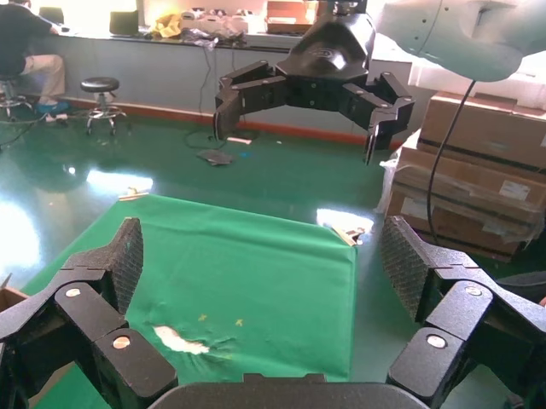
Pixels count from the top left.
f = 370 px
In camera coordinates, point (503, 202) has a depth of 187.0 cm.
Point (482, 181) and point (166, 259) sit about 166.5 cm from each other.
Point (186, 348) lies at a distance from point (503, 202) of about 180.4 cm.
